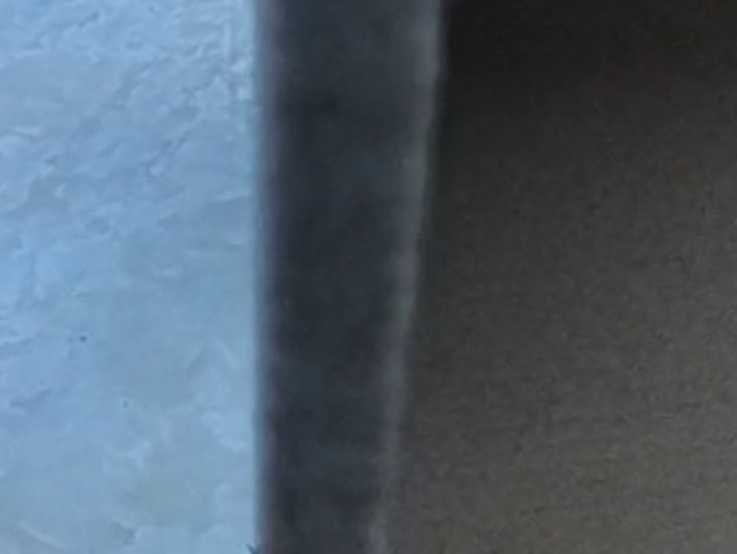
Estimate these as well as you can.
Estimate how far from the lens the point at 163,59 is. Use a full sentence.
Seen from the camera, the point at 163,59 lies at a depth of 41.8 cm.
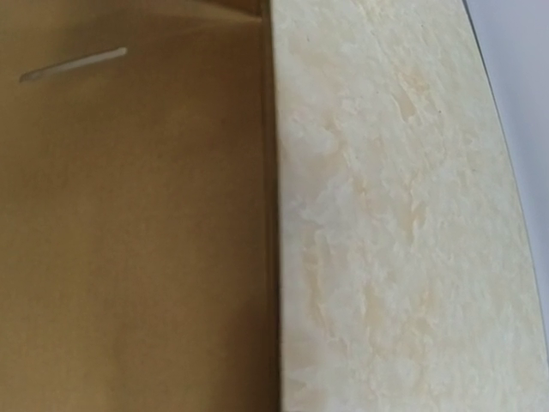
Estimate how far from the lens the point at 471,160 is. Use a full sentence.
Seen from the camera, the point at 471,160 lies at a depth of 44.9 cm.
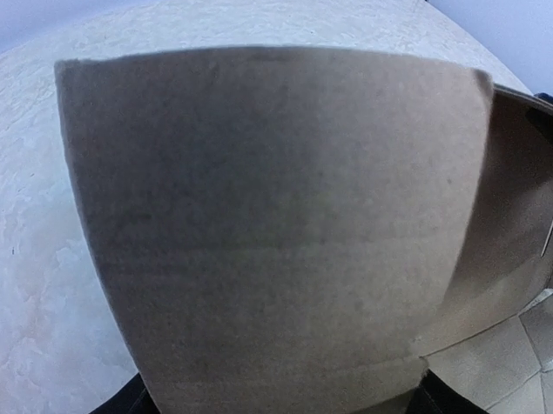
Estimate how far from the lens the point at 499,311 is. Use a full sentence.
Seen from the camera, the point at 499,311 lies at a depth of 18.7 cm.
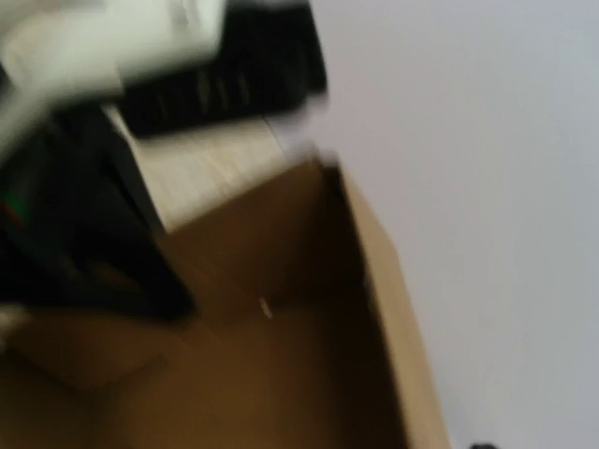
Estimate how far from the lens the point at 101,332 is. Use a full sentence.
Seen from the camera, the point at 101,332 lies at a depth of 19.8 cm.
